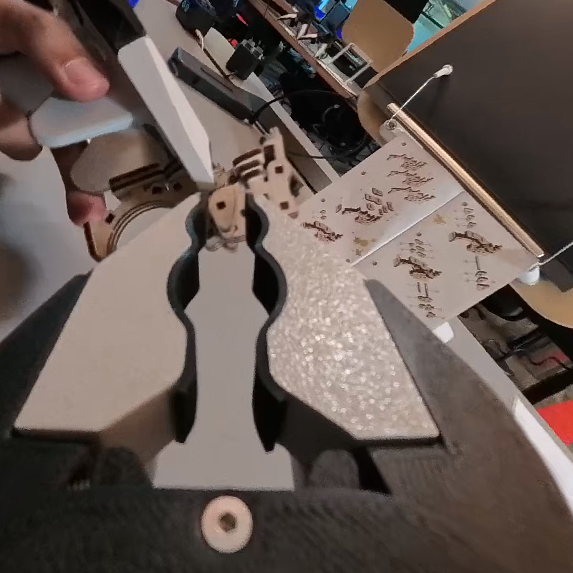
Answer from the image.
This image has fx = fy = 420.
* **camera-to-pixel column 137, row 376 distance:** 7 cm
* **distance from camera to pixel column 375, row 186:** 44 cm
* **dist pixel column 303, row 409 to pixel column 548, row 420:** 334 cm
